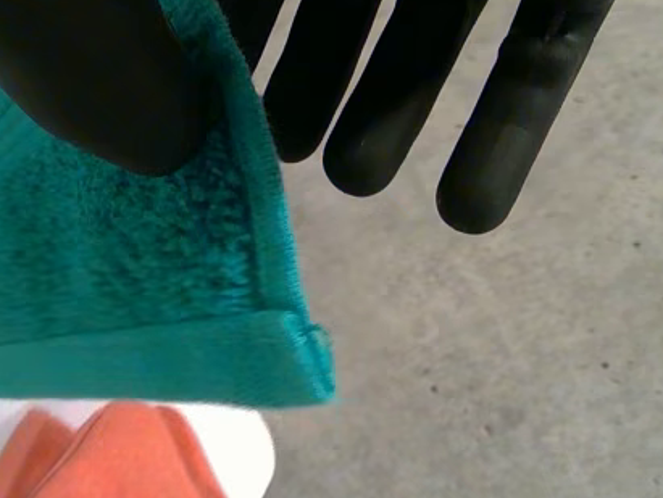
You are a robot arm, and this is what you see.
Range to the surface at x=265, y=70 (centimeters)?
Roughly 68.7cm from the viewpoint.
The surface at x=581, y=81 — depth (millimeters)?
Roughly 630mm from the viewpoint.
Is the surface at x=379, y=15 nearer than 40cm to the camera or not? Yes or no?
No
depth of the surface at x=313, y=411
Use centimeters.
The camera is 78.0cm from the surface at x=313, y=411.
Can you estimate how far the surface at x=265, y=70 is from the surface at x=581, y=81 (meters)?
It comes to 0.322m.
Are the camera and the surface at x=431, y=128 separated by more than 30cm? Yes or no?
Yes
